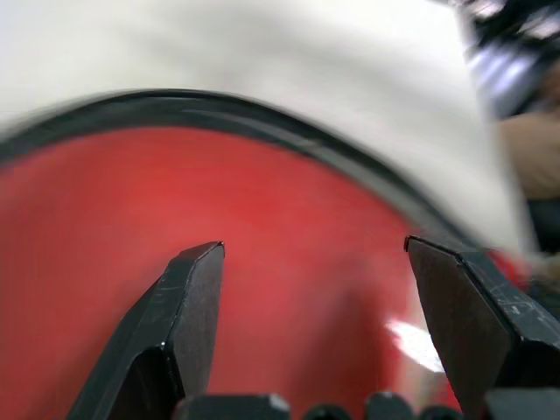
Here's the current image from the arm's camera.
How far is the spot at pixel x=345, y=143 from me, looking through this camera? Use centimetres. Answer: 17.1
Estimate the camera's range to the spot at pixel x=324, y=150. Use centimetres. Answer: 16.5
Straight-line distance, the spot at pixel x=324, y=150 to the spot at pixel x=521, y=312? Use centimetres. Answer: 11.6
Guess how far the spot at pixel x=191, y=106 is from the lens. Use centimetres. Answer: 16.1
Give me the depth of the spot at pixel x=177, y=364. Use centimetres. Answer: 6.2
Tell me the distance from the camera to the spot at pixel x=503, y=332. Use centimetres. Answer: 6.2
